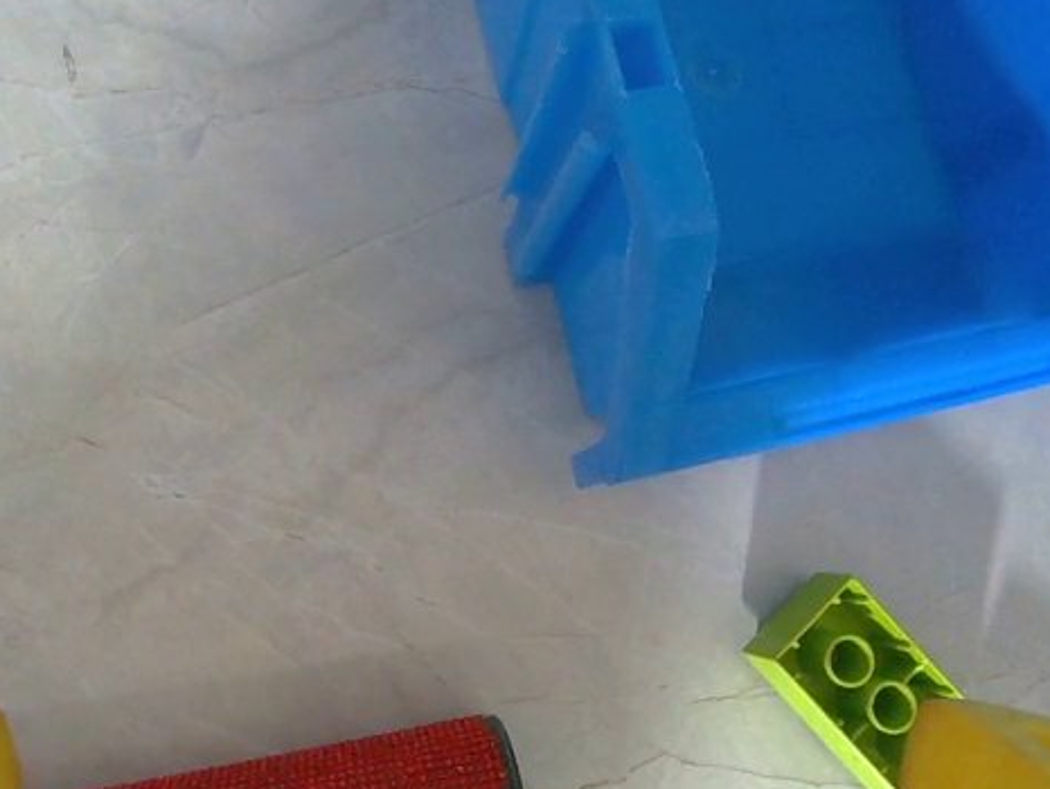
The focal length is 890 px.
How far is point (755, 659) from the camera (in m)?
0.235
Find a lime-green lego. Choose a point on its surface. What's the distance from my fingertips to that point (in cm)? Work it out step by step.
Where the fingertips would meet: pixel (458, 752), depth ≈ 9.3 cm
Lime-green lego: pixel (832, 652), depth ≈ 23.2 cm
Forward = object depth − fingertip depth = 23.2 − 9.3 = 13.9 cm
Right of the fingertips ≈ 10.0 cm
Down from the fingertips ≈ 2.7 cm
Total distance = √(forward² + right² + down²) = √(13.9² + 10.0² + 2.7²) = 17.3 cm
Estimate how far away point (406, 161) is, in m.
0.254
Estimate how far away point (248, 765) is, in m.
0.209
